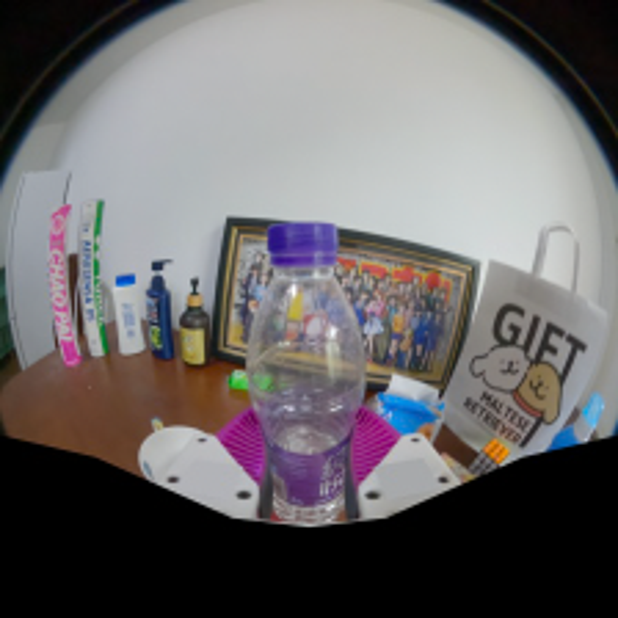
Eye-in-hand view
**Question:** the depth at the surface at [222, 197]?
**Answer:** 556 mm.

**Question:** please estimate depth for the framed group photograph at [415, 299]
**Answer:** 504 mm.

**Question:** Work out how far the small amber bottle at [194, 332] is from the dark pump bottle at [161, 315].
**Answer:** 95 mm.

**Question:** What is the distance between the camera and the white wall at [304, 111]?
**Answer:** 473 mm.

